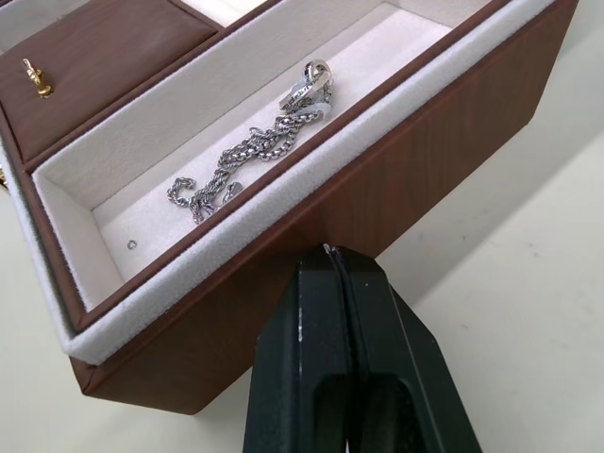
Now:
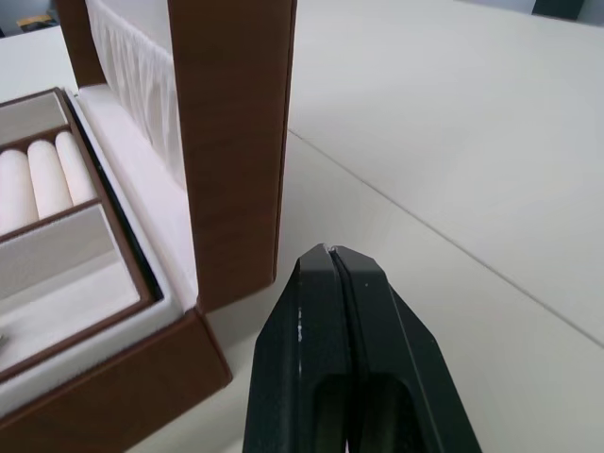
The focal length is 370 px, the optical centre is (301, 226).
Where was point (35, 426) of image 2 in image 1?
[448, 114]
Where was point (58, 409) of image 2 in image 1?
[468, 94]
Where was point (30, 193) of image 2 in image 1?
out of view
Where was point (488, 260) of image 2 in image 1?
out of view
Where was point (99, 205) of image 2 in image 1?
out of view
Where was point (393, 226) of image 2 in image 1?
out of view
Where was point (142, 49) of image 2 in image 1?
out of view
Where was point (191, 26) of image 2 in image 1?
out of view
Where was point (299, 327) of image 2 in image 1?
on the gripper
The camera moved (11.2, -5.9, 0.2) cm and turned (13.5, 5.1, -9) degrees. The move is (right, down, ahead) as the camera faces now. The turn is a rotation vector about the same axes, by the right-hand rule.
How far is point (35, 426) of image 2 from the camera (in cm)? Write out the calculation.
Same point in image 1: (448, 114)
Lens distortion: small
Without the rotation = (448, 114) rotated by (-13.5, -5.1, 9) degrees = (415, 226)
Parallax in x = 415 − 35 = 380 px
Pixels from centre = 415 − 301 = 114 px
Depth = (focal length × move right − pixels from centre × move ahead) ÷ parallax = (370 × 11.2 − 114 × 0.2) ÷ 380 = (4144 − 22.8) ÷ 380 = 4121.2 ÷ 380 = 10.8 cm
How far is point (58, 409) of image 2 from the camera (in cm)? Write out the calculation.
Same point in image 1: (468, 94)
Lens distortion: small
Without the rotation = (468, 94) rotated by (-13.5, -5.1, 9) degrees = (434, 211)
Parallax in x = 434 − 58 = 376 px
Pixels from centre = 434 − 301 = 133 px
Depth = (focal length × move right − pixels from centre × move ahead) ÷ parallax = (370 × 11.2 − 133 × 0.2) ÷ 376 = (4144 − 26.6) ÷ 376 = 4117.4 ÷ 376 = 11.0 cm
